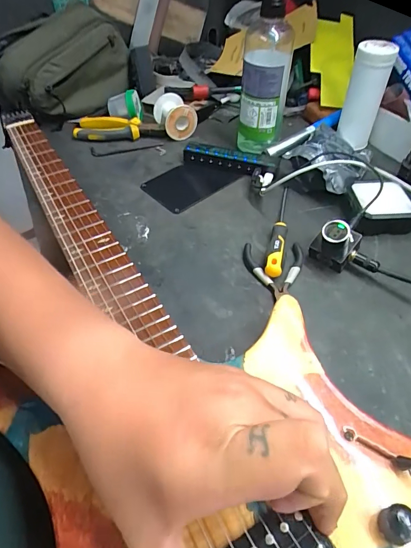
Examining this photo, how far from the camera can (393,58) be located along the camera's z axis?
0.460 m

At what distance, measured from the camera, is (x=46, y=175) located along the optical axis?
0.453 meters

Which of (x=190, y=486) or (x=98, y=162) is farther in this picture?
(x=98, y=162)

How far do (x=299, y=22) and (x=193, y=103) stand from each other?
20.7 cm

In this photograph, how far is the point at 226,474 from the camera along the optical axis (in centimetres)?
15.3

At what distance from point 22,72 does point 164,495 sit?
2.076 ft

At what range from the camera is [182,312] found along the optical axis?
0.373 meters

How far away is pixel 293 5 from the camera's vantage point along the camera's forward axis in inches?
21.18

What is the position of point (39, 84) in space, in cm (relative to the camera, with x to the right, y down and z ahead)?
(-25.5, -29.1, 55.6)

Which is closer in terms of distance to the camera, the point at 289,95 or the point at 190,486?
the point at 190,486

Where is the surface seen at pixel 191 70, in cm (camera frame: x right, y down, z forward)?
(-2.7, -38.1, 67.9)

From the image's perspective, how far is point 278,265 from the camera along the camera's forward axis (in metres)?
0.385

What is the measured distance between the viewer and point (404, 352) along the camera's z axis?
0.338m

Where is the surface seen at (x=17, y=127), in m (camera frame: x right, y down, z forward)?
(-0.278, -0.217, 0.537)

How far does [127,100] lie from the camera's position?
23.35 inches

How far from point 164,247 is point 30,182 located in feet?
0.628

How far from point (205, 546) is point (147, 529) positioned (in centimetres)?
5.8

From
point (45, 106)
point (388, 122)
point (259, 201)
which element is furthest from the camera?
point (45, 106)

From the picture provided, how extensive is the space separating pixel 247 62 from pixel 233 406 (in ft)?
1.492

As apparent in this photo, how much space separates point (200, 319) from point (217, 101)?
45.4cm

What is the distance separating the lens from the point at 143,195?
0.499m

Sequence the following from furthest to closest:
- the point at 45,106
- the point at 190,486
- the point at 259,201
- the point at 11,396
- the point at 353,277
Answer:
the point at 45,106
the point at 259,201
the point at 353,277
the point at 11,396
the point at 190,486
